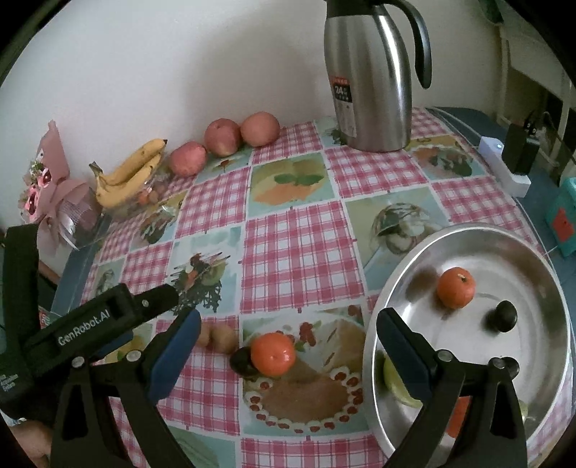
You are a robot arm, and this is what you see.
Input: Estimate how far from the lens the point at <102, 181> is. Use m.
Output: 0.364 metres.
Input: Now determine: the point at <185, 182> or the point at <386, 294>, which is farther from the camera?
Output: The point at <185, 182>.
Input: does the dark plum near <241, 362> exceed 0.3 metres in distance from the camera
Output: No.
Input: Let me know the depth of the tangerine near <455, 292>. Use m.
Output: 0.136 metres.
Input: Can you tell me which is farther away, the point at <338, 298> or the point at <118, 301>?
Output: The point at <338, 298>.
Input: dist the dark plum near <241, 362> to the tangerine near <455, 292> (m)?
Output: 0.187 metres.
